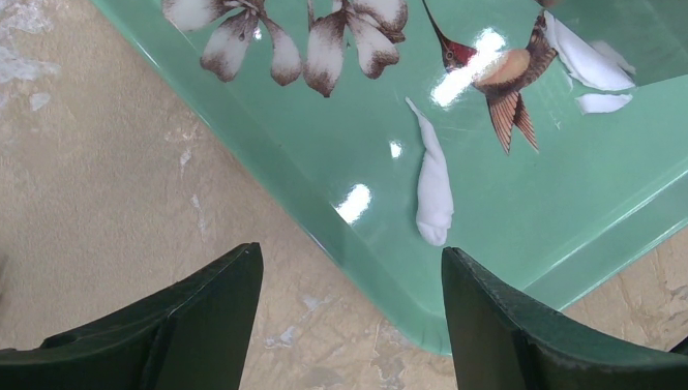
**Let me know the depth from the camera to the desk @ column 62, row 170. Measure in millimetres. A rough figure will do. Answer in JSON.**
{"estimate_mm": 177}

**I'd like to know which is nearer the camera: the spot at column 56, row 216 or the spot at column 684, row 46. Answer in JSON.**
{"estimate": "spot at column 684, row 46"}

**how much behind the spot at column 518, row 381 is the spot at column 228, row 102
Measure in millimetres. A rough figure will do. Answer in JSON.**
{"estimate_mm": 98}

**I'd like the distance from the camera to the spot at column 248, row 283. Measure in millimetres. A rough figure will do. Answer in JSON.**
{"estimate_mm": 136}

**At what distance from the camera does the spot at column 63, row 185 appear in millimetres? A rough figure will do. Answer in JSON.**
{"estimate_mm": 179}

